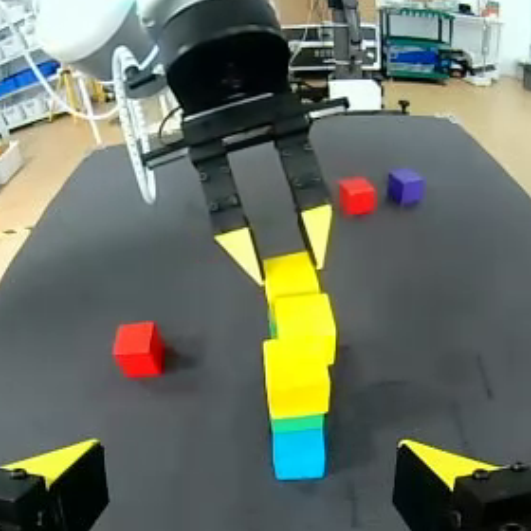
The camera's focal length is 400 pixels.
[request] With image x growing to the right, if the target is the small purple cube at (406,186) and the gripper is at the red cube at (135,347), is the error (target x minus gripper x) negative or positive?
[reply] Positive.
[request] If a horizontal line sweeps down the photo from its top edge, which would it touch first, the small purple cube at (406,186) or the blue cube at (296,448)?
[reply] The small purple cube.
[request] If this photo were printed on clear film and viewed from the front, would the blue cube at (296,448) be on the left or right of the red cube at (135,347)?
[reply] Right.
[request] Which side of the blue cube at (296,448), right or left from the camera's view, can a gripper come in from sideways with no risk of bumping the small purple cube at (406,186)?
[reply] Left.
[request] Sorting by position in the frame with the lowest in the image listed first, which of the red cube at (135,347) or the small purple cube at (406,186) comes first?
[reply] The red cube.
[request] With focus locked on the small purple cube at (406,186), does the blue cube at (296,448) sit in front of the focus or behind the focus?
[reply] In front of the focus.
